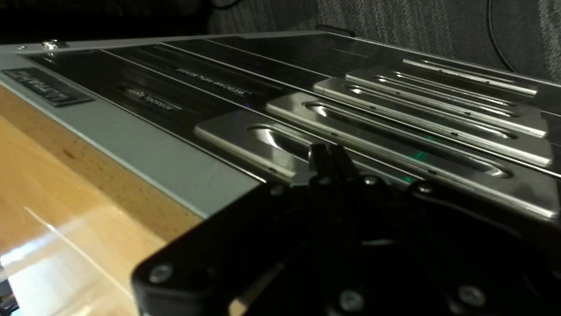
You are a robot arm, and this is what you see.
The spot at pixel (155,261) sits 8.5 centimeters from the camera.
